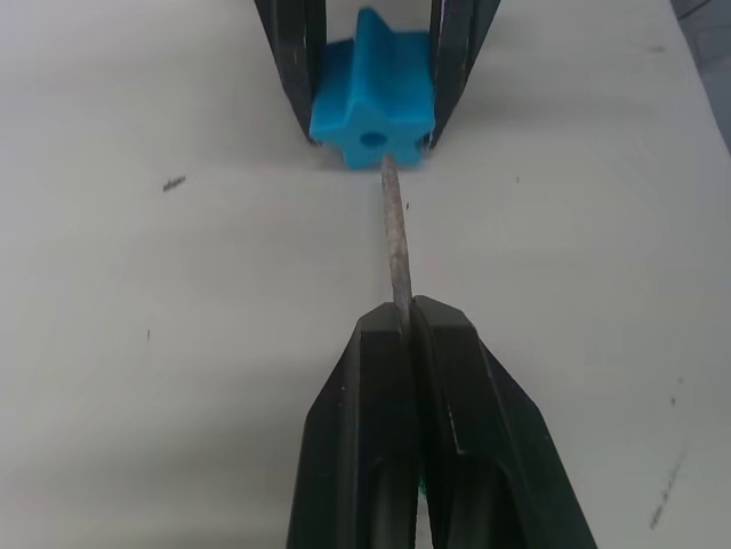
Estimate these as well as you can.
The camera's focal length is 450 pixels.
The spot at [370, 315] sits 8.5 cm from the camera.
Going straight from the spot at [488, 364] to the blue star-shaped plastic block @ [375, 104] covers 7.0 cm.
The range from the camera to the blue star-shaped plastic block @ [375, 104] is 10.9 cm.
The camera sees the spot at [488, 364] at a depth of 6.9 cm.
The spot at [412, 36] is at a depth of 11.9 cm.
Relative to the camera, the spot at [704, 445] sits at a depth of 10.3 cm.
